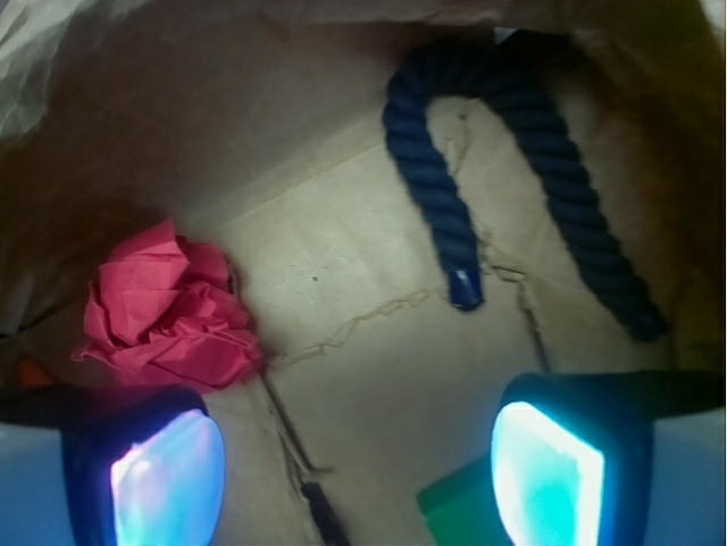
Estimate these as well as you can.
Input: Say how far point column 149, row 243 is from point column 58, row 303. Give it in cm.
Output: Roughly 7 centimeters.
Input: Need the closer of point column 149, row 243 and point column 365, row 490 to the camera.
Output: Point column 149, row 243.
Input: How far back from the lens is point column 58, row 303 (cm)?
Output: Roughly 15 centimeters.
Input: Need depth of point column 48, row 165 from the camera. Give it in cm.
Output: Roughly 10 centimeters.
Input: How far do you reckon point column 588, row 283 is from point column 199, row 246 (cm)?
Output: Roughly 15 centimeters.
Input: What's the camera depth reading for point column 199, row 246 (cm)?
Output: Roughly 13 centimeters.
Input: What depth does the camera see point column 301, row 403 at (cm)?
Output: Roughly 15 centimeters.
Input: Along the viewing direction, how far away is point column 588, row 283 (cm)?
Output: Roughly 15 centimeters.
